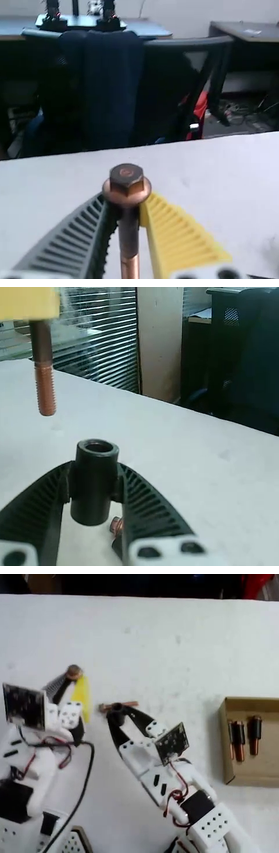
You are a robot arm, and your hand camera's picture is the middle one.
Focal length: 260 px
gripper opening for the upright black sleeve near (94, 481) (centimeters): 2.2
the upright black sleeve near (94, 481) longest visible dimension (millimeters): 41
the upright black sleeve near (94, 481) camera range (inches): 4.6
